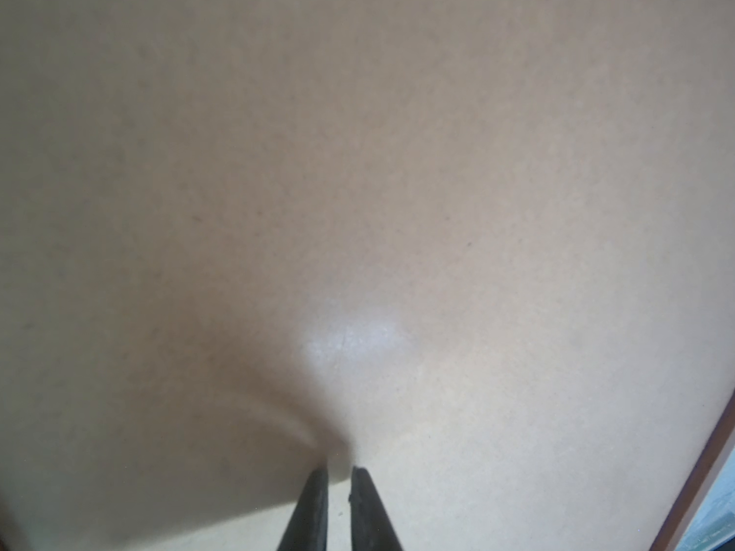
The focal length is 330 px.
Prompt: Quick one: depth of the spot at pixel [720, 226], in cm?
Response: roughly 13.3 cm

Prompt: From where the camera stands, is the spot at pixel [502, 480] or the spot at pixel [473, 365] closer?
Response: the spot at pixel [473, 365]

Prompt: Estimate the camera's range to the spot at pixel [294, 127]. Answer in cm.
Response: roughly 6.1 cm

Prompt: How far away from the viewer does the spot at pixel [504, 316] sit, in cm?
Response: roughly 10.0 cm

Prompt: From where this photo was taken, how far away is the spot at pixel [216, 312], in cm?
Response: roughly 6.7 cm

Prompt: camera to the spot at pixel [459, 393] distance pls
Answer in cm.
Response: roughly 10.4 cm

Prompt: What is the direct line distance between the spot at pixel [502, 480] and the spot at pixel [459, 393], in cm?
Response: roughly 6.0 cm

